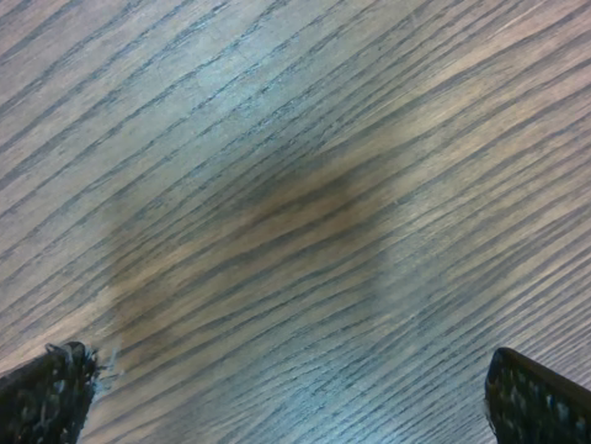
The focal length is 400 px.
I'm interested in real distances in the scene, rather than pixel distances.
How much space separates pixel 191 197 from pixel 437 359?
11.3cm

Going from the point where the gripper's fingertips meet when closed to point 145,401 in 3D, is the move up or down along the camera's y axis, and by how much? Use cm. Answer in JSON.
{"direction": "down", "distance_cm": 3.4}

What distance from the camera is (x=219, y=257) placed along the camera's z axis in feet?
0.478

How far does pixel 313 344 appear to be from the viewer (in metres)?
0.153

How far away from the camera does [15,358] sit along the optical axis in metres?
0.146

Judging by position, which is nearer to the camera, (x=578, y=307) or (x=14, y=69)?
(x=14, y=69)

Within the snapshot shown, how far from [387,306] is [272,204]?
58mm

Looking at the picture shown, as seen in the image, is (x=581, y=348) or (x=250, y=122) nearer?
(x=250, y=122)

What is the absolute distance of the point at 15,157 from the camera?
137 millimetres

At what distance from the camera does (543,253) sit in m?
0.153

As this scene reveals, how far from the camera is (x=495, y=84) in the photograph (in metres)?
0.143

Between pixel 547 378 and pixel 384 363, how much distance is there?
86mm

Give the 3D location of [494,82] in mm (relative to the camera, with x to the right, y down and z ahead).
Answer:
(72, -50, 143)

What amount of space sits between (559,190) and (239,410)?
14.8cm

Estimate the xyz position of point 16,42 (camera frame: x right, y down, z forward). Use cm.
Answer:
(-9.3, -6.0, 13.2)

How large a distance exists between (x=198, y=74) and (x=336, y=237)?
2.95 inches

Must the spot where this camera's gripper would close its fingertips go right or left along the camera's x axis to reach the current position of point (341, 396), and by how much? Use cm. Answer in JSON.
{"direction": "right", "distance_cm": 1.8}

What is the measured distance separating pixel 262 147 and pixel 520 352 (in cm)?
12.9

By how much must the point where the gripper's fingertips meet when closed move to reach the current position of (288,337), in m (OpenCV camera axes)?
(-0.002, 0.009, 0.057)

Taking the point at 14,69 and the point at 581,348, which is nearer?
the point at 14,69

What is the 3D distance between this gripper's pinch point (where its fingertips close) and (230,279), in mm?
59

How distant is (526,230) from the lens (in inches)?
5.96

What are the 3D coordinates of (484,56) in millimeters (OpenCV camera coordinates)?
(67, -59, 141)

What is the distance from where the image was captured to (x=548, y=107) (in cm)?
14.5

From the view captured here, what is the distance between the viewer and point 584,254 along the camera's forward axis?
15.4 centimetres
